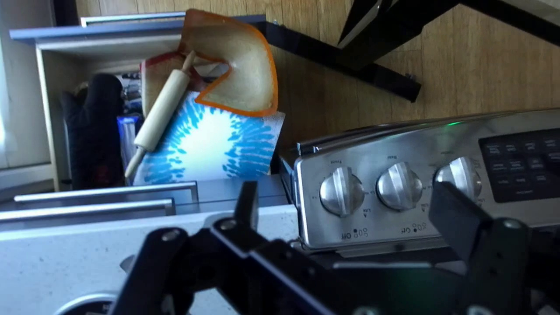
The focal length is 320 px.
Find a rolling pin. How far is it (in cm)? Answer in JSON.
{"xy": [162, 109], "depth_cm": 96.6}
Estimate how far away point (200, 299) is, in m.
0.396
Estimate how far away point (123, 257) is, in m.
0.384
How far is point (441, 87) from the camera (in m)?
1.316
